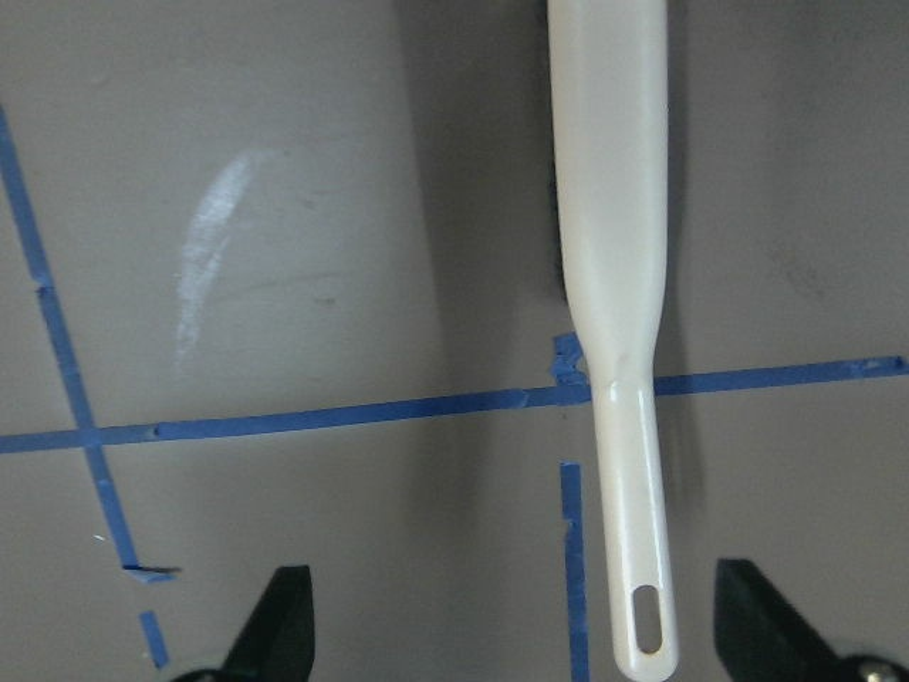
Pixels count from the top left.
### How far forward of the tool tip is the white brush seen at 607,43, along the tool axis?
Approximately 7.4 centimeters

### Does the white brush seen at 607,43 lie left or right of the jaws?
Right

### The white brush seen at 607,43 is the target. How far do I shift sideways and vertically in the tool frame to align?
Right: 3.6 centimeters; up: 14.9 centimeters

